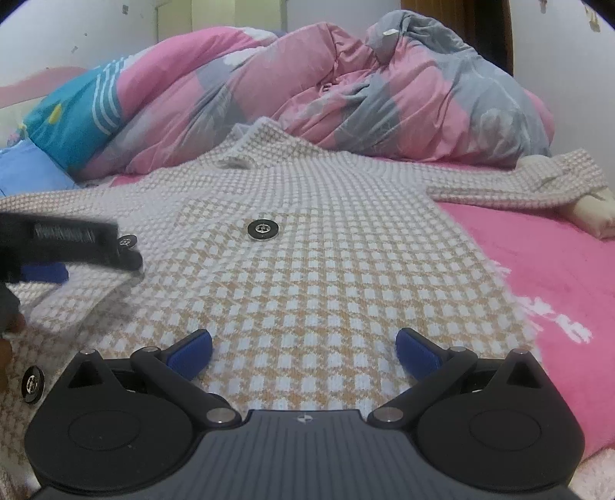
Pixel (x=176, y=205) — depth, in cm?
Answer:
About 35.0 centimeters
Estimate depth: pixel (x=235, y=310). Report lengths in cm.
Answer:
About 17.1 centimeters
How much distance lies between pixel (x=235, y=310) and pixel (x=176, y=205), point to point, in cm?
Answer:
About 24.4 centimeters
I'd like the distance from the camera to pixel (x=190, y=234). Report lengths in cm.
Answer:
About 25.0 centimeters
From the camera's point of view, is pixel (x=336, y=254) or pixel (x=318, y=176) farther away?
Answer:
Pixel (x=318, y=176)
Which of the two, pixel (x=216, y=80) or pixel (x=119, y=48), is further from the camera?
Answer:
Pixel (x=119, y=48)
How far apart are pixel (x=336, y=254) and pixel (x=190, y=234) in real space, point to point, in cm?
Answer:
About 13.5 centimeters
